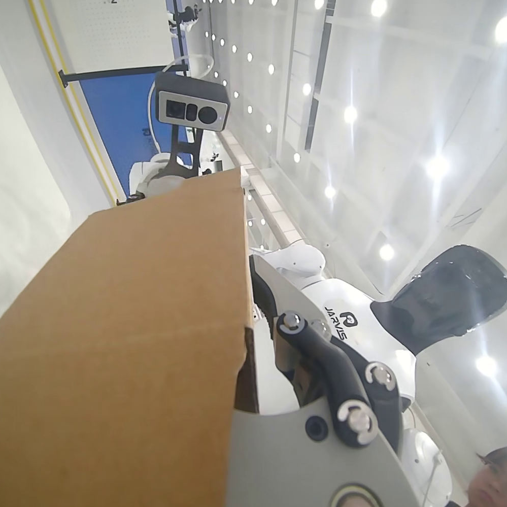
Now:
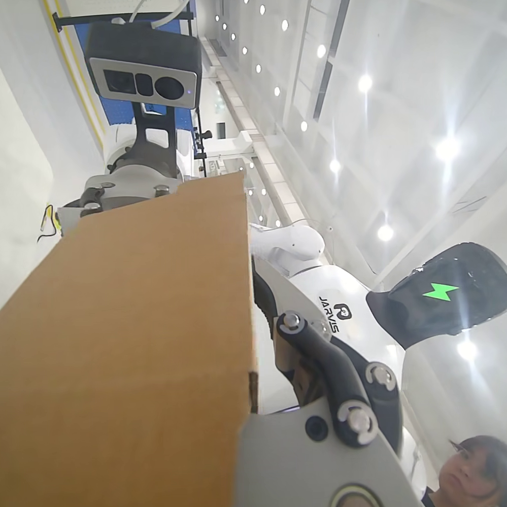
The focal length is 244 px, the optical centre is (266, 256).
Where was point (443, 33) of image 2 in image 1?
[418, 62]
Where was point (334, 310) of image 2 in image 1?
[340, 319]
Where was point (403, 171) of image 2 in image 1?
[396, 191]
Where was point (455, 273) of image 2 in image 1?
[453, 276]
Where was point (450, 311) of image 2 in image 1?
[452, 313]
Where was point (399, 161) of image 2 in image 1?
[391, 182]
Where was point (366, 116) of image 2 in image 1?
[355, 144]
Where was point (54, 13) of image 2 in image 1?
[60, 71]
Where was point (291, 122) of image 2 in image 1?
[284, 155]
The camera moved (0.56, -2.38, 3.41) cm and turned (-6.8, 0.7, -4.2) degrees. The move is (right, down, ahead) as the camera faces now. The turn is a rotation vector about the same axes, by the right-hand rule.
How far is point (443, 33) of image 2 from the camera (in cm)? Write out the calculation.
Same point in image 1: (418, 62)
Lens distortion: too large to triangulate
Estimated depth ≈ 321.8 cm
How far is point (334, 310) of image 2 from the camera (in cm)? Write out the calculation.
Same point in image 1: (340, 319)
Lens distortion: small
Without the rotation = (340, 319) rotated by (6.8, -0.7, 4.2) degrees = (331, 294)
Parallax in y = 294 - 310 = -16 px
Pixels from centre = 294 - 256 = 38 px
Depth = (focal length · move down - pixels from centre · move ahead) / parallax = (244 · (-2.38) - 38 · 3.41) / (-16) = (-580.72 - 129.58) / (-16) = -710.3 / (-16) = 44.4 cm
